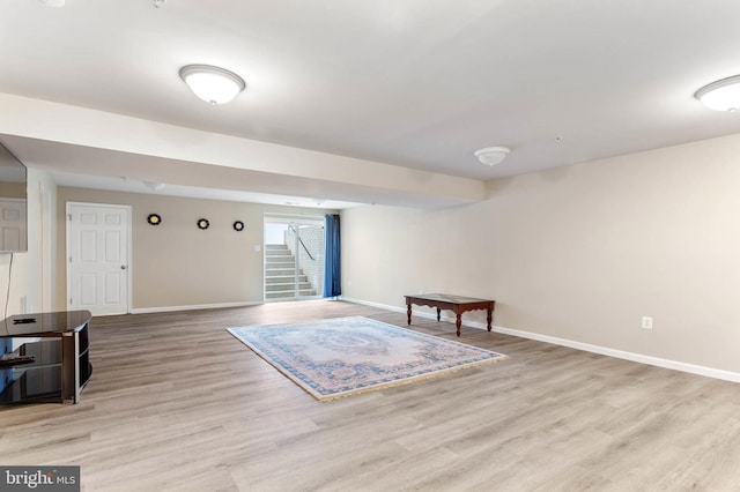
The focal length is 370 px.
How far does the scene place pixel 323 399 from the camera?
9.39ft

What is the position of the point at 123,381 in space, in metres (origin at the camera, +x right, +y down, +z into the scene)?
(-2.15, 1.18, 3.24)

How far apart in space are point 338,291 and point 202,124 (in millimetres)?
6283

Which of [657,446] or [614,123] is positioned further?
[614,123]

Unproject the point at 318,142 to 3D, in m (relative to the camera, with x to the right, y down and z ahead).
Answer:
(-0.53, -1.06, 3.81)

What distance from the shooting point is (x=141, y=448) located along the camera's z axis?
2.16 metres

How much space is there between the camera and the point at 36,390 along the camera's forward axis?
2.87 meters

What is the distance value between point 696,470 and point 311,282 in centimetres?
842

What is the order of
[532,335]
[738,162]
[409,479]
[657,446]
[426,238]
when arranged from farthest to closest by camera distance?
1. [426,238]
2. [532,335]
3. [738,162]
4. [657,446]
5. [409,479]

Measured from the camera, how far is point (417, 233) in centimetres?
698

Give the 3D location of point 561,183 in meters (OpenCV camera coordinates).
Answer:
(2.43, -0.80, 4.72)

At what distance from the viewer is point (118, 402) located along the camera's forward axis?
9.18 ft

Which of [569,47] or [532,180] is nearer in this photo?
[569,47]

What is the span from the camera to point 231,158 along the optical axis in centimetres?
363

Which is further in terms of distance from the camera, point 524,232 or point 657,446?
point 524,232

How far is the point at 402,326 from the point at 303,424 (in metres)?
3.42

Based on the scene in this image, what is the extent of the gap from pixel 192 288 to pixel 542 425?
693cm

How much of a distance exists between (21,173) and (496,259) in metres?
5.51

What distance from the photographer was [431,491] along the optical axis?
5.86 feet

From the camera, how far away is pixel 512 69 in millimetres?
2293

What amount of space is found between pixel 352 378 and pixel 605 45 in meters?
2.98

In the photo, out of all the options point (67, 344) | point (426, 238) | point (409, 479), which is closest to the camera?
point (409, 479)

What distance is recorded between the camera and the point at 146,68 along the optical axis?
90.4 inches
